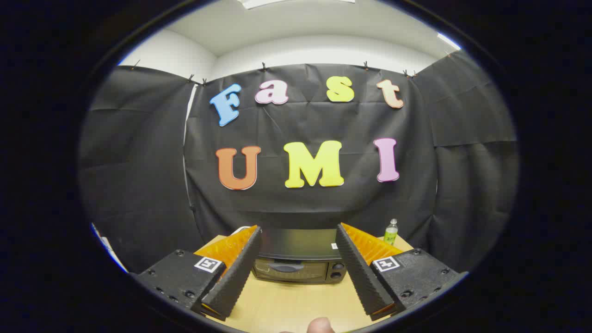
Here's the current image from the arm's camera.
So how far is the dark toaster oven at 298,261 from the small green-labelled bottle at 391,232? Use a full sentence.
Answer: The estimated distance from the small green-labelled bottle at 391,232 to the dark toaster oven at 298,261 is 17.9 inches.
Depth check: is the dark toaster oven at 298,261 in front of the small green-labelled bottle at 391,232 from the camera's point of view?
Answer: Yes.
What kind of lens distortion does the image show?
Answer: It shows a fisheye view, with a round image and black corners.
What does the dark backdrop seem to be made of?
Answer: It seems to be made of black fabric.
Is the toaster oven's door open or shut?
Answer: The toaster oven's door looks shut.
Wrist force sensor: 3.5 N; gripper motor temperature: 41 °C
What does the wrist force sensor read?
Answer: The wrist force sensor reads 3.5 N.
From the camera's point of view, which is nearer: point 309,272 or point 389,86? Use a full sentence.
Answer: Between point 389,86 and point 309,272, the nearer to the camera turns out to be point 309,272.
